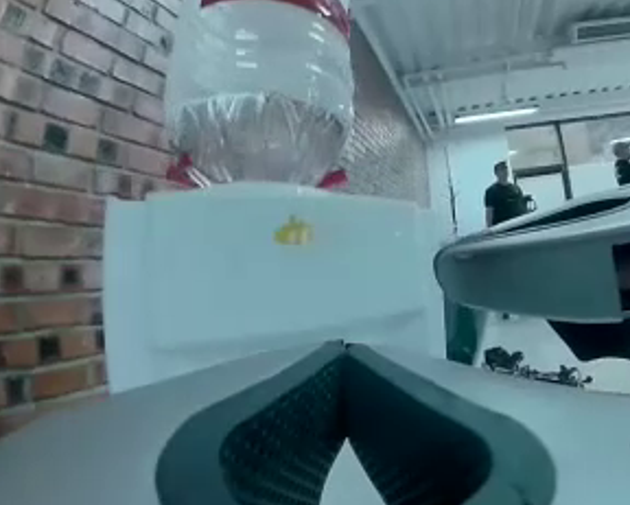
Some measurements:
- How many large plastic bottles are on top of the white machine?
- There is one large plastic bottle on top of it.
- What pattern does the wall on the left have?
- A brick pattern
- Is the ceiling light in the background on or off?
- The ceiling light is on.
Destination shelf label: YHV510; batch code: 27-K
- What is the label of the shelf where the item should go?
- The item should go to the shelf labelled YHV510.
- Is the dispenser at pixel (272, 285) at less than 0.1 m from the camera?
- No
